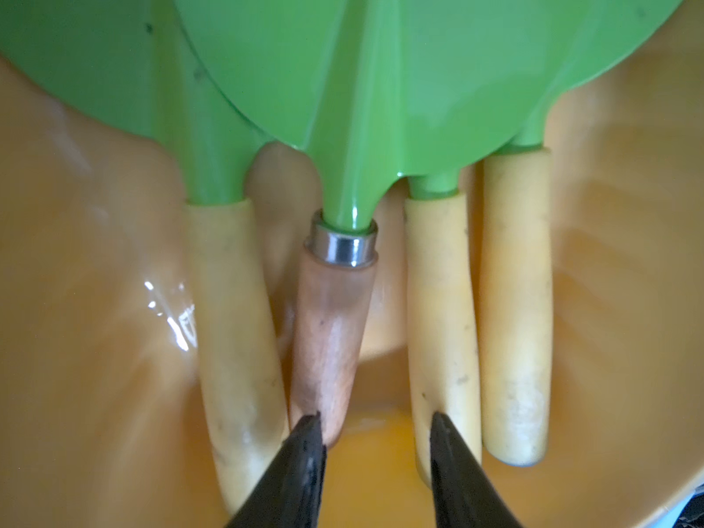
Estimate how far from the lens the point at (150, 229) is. 8.4 cm or so.
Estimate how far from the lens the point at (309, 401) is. 9.3 cm or so.
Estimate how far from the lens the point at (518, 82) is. 6.4 cm or so.
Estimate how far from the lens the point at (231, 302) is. 7.6 cm or so.
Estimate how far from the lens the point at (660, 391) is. 7.8 cm or so.
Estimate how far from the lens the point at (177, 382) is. 10.1 cm or so.
